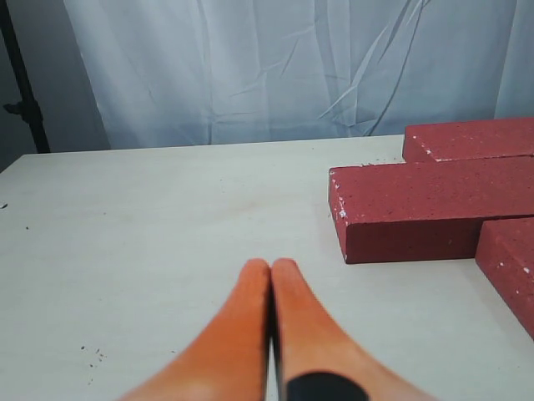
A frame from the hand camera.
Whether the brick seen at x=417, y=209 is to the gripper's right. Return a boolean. True
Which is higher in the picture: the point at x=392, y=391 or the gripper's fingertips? The gripper's fingertips.
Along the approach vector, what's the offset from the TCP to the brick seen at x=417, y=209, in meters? 0.268 meters.
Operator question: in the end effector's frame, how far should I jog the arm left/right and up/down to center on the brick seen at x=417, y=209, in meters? 0.147 meters to the right; 0.095 meters down.
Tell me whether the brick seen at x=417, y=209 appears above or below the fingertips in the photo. Above.
